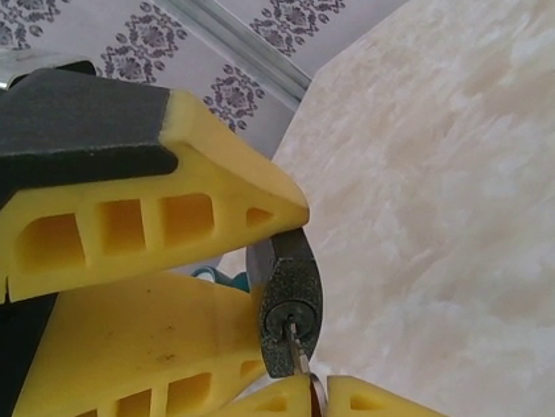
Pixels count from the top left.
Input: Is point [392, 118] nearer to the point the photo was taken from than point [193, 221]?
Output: nope
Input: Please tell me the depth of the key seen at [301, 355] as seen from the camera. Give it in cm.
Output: It's 10.8 centimeters away.
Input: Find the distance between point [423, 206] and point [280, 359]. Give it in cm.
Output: approx 21.8 centimeters
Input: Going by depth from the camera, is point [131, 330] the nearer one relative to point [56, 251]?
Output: nope
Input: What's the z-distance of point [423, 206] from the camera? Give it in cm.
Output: Depth: 30.8 centimeters.
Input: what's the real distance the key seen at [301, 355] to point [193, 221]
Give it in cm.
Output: Around 3.6 centimeters.
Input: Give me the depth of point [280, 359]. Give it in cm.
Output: Roughly 11.1 centimeters from the viewpoint.
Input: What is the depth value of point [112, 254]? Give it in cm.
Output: 9.2 centimeters, roughly.
